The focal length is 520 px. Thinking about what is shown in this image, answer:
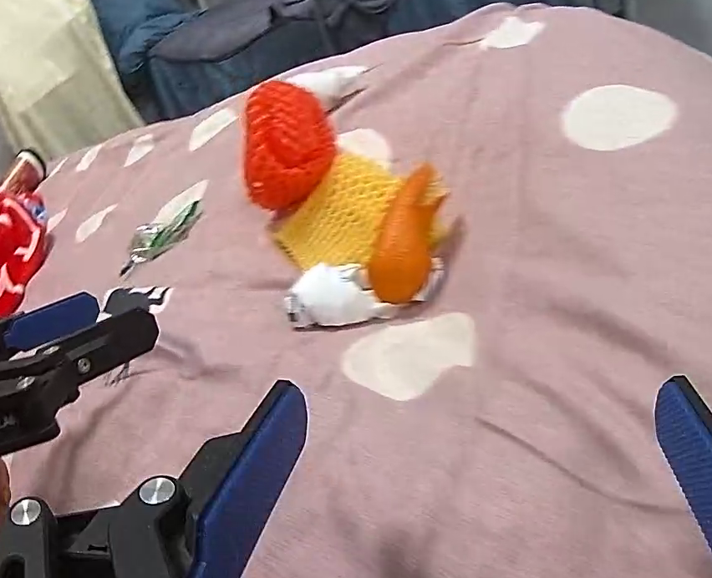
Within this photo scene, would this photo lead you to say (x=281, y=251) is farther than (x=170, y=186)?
No

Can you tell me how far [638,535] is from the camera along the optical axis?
11.2cm

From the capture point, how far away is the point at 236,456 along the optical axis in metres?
0.092

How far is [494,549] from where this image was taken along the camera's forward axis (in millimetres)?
127

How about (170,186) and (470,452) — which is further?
(170,186)

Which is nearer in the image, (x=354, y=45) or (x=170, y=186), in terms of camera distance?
(x=170, y=186)

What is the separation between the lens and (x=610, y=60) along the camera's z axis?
29.7cm

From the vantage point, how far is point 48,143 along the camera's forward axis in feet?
4.650

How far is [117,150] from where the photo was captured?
0.792 metres

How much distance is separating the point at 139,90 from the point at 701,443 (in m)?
2.388

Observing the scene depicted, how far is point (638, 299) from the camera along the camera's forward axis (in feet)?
0.544

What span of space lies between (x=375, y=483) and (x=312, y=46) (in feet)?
3.426

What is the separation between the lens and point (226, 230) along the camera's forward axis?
36.7 centimetres

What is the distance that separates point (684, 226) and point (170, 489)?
0.206 m

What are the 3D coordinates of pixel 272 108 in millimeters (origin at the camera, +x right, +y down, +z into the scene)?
(-59, -116, 321)

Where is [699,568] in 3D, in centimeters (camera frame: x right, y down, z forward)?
(8.4, 7.7, 9.8)

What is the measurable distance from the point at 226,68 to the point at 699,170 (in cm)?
147.4
